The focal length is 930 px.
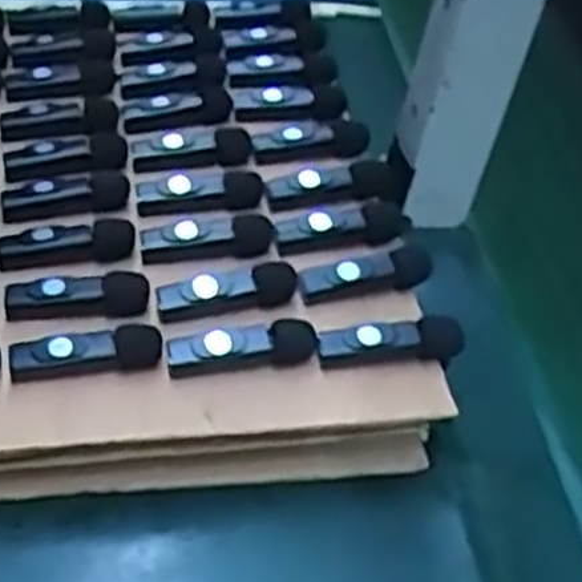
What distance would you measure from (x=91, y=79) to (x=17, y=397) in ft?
0.737

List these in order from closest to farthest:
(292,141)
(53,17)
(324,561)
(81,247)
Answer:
1. (324,561)
2. (81,247)
3. (292,141)
4. (53,17)

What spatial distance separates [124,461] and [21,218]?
134 mm

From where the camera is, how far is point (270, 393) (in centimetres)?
40.3

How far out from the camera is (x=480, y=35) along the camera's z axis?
45.4cm

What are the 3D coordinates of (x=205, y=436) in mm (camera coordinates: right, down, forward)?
(-36, 61, 388)

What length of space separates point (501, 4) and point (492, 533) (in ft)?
0.792

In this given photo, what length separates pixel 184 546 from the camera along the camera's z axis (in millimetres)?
394

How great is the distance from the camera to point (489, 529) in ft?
1.378

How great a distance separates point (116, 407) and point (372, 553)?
125 mm

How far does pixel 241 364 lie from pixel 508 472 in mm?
136

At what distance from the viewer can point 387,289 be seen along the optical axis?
44.6cm

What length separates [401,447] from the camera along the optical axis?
0.432 m

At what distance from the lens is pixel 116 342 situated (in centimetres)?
39.2

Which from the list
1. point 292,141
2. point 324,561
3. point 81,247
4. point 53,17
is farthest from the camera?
point 53,17

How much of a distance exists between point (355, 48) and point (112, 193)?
32.2cm

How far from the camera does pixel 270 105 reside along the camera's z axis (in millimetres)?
528

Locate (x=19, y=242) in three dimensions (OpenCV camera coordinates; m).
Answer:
(-0.130, -0.023, 0.435)

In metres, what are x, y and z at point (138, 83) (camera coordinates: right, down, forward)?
(-0.088, -0.121, 0.533)

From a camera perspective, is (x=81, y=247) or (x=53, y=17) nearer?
(x=81, y=247)

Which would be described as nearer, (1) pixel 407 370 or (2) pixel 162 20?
(1) pixel 407 370

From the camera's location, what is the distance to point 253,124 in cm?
52.7
